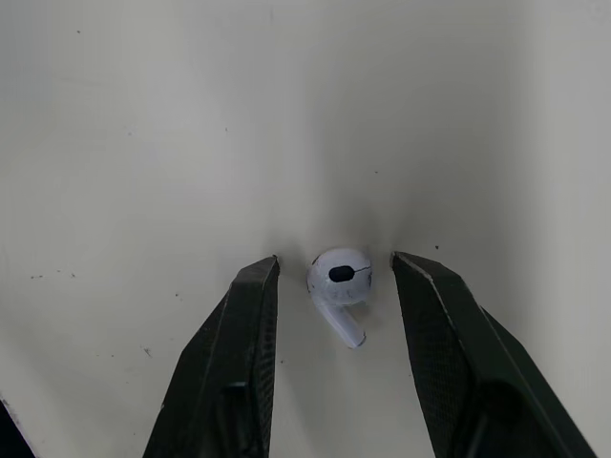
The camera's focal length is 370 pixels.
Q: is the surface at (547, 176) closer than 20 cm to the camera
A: yes
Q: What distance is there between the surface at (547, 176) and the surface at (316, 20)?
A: About 7.1 cm apart.
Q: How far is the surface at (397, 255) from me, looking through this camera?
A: About 9.4 cm from the camera.
